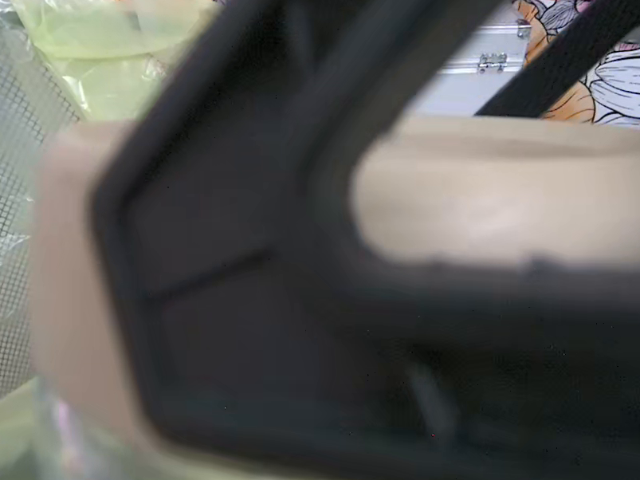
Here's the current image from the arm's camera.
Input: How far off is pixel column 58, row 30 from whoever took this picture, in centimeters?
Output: 26.1 cm
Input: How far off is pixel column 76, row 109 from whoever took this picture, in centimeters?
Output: 28.7 cm
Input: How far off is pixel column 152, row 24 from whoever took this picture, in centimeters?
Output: 25.2 cm
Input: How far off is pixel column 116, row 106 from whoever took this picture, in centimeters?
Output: 27.7 cm
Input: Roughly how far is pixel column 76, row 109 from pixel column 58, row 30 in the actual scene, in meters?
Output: 0.040 m
